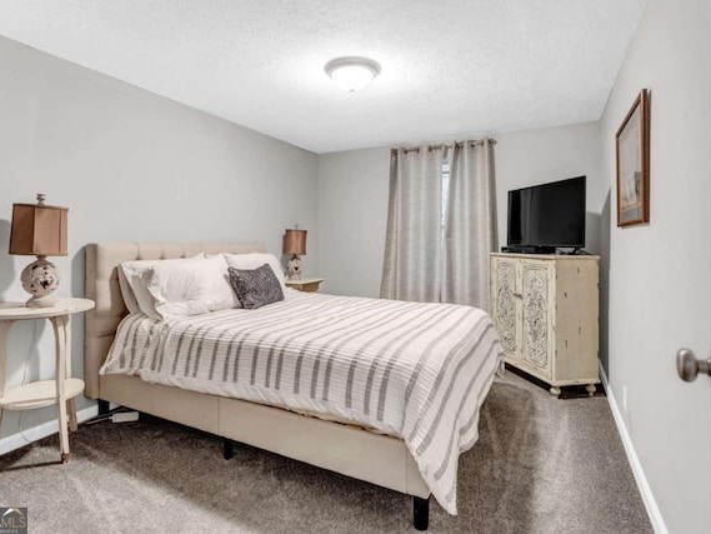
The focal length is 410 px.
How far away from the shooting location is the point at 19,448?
2.32 metres

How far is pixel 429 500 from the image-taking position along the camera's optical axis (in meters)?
1.81

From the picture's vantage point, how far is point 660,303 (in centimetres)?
172

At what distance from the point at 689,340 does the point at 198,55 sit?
2.87 meters

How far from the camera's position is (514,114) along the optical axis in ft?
12.2

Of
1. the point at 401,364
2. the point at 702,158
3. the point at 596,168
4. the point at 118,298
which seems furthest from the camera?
the point at 596,168

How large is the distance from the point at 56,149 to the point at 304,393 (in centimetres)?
218

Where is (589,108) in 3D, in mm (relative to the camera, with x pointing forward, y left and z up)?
(3564, -2020, 1374)

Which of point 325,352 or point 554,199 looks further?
point 554,199

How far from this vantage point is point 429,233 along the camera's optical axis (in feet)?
15.3

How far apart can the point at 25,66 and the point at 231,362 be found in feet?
6.97

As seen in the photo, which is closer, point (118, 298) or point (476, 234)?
point (118, 298)

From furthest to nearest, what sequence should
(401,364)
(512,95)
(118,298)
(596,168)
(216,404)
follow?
(596,168) → (512,95) → (118,298) → (216,404) → (401,364)

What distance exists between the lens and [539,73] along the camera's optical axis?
2.85 m

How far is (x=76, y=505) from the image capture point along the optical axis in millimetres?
1806

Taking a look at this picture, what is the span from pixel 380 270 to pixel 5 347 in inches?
141

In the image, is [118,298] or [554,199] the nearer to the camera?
[118,298]

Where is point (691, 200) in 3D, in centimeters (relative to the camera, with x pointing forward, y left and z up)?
(136, -111, 22)

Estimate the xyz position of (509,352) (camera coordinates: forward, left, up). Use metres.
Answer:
(3.75, -1.40, -0.78)

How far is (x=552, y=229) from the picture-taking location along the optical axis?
357 centimetres

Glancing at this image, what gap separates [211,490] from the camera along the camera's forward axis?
193cm

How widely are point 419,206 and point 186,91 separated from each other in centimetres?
266

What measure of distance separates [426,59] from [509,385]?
2549 mm
